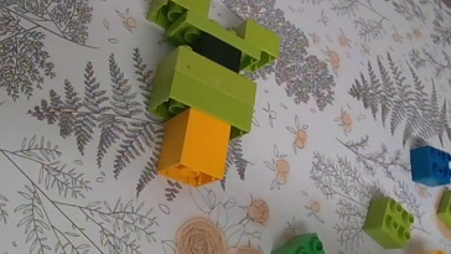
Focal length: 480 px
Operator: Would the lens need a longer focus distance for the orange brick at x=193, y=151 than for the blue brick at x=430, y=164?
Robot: No
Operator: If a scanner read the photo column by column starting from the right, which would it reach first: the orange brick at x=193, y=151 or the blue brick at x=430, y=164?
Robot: The blue brick
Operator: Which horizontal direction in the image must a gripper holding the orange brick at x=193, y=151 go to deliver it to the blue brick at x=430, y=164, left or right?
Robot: Right
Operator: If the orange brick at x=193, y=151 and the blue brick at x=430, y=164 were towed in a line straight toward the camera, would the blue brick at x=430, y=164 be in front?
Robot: No
